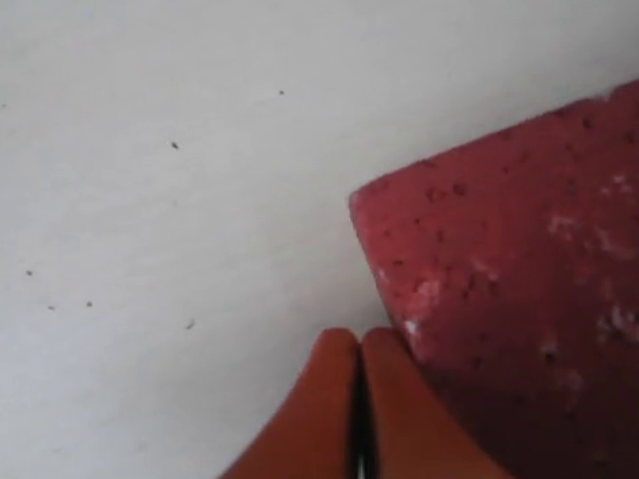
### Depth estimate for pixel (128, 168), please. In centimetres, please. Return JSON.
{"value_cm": 15.7}

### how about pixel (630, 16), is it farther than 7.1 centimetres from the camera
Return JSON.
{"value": true}

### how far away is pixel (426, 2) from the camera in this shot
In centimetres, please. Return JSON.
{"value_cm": 15.8}

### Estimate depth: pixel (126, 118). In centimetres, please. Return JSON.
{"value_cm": 15.8}

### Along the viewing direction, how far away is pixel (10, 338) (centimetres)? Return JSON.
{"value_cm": 15.7}

